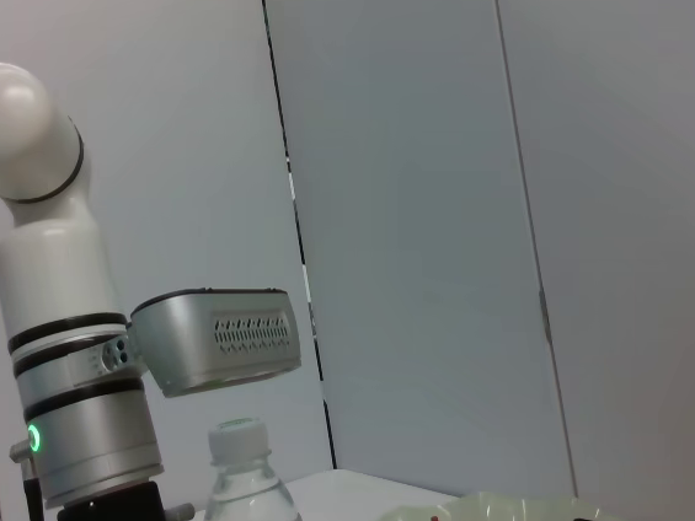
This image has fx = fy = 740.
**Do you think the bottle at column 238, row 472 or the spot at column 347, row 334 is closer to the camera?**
The bottle at column 238, row 472

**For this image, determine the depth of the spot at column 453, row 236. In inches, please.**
29.6 inches

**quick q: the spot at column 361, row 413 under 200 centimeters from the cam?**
Yes

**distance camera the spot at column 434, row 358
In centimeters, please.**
80.1 centimeters

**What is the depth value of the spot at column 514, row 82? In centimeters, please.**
66.2 centimeters

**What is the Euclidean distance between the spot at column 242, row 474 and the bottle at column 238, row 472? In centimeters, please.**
0.3 centimeters

